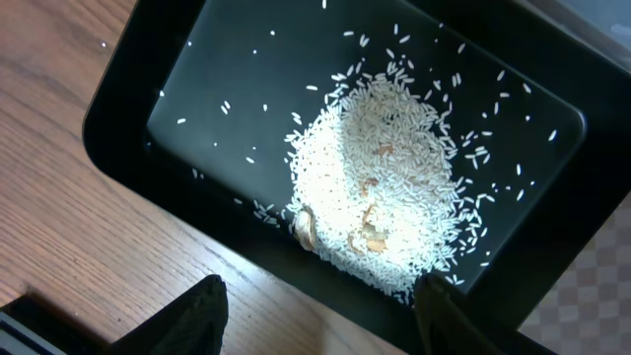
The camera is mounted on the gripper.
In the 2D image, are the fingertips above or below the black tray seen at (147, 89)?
Below
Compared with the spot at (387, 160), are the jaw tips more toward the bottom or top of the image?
Bottom
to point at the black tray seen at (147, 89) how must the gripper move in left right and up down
10.8 centimeters left, 3.4 centimeters up
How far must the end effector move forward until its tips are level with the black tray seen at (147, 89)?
Approx. 13.6 centimeters
